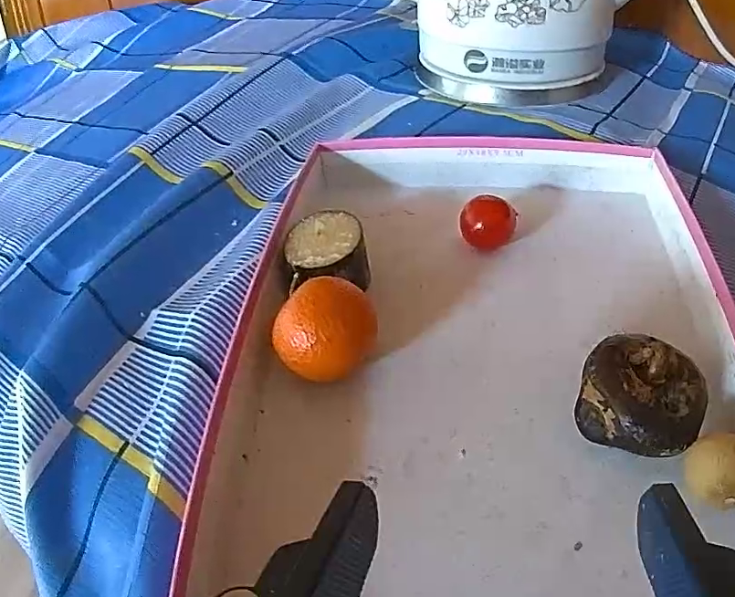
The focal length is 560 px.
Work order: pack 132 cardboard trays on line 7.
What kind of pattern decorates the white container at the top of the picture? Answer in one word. Floral
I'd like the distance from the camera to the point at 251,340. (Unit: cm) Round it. 21 centimeters
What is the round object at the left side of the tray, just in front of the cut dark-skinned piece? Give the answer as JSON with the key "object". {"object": "orange"}
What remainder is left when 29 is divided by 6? Dividing 29 by 6 leaves a remainder of 5.
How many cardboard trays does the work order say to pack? The work order says to pack 132 cardboard trays.
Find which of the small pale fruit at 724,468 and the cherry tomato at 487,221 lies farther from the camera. the cherry tomato
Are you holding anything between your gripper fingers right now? No, nothing is held.
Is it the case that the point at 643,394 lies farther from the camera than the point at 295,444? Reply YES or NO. NO
